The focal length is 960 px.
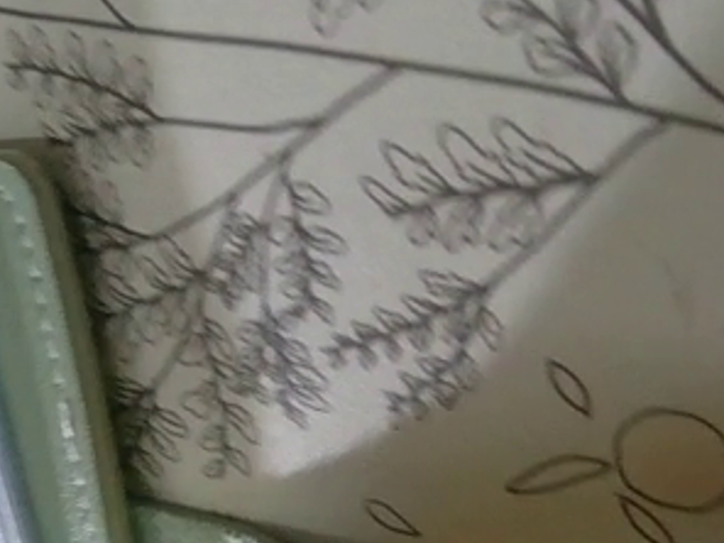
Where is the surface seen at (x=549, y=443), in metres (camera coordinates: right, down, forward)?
(0.015, 0.014, 0.079)

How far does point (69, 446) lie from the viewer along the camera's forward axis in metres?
0.10

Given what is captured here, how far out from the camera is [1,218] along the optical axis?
95 millimetres

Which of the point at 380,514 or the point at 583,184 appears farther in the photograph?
the point at 380,514

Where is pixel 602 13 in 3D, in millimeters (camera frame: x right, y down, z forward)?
(16, -17, 66)

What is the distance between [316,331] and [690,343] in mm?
32

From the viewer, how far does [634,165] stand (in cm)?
6.8

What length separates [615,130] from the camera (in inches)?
2.68

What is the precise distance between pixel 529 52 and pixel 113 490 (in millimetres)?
65

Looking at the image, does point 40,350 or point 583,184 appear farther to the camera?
point 40,350

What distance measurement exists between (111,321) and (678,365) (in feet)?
0.19

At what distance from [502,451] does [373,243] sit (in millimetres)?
21

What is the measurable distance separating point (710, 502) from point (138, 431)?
0.06 meters

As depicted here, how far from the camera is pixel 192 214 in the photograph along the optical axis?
0.293 feet

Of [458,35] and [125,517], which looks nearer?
[458,35]

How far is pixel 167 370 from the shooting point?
0.10 metres

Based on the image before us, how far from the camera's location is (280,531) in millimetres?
98

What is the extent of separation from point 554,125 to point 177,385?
0.05 metres

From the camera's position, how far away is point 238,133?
8.4cm

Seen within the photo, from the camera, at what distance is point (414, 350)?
0.271ft

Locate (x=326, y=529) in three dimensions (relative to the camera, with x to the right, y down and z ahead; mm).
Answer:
(-4, 26, 95)
